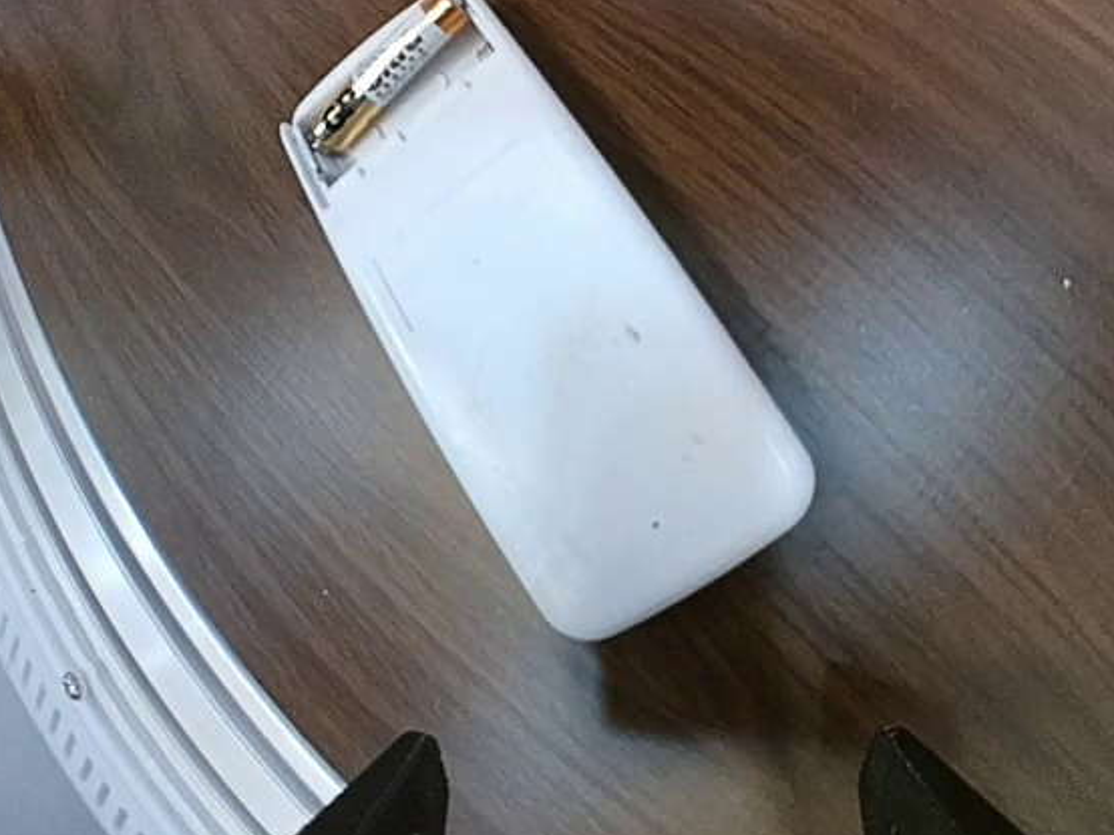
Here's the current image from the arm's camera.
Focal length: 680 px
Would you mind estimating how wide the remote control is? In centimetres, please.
5.2
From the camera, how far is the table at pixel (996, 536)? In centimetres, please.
11.6
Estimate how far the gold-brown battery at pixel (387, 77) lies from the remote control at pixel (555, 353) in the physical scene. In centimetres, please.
7.2
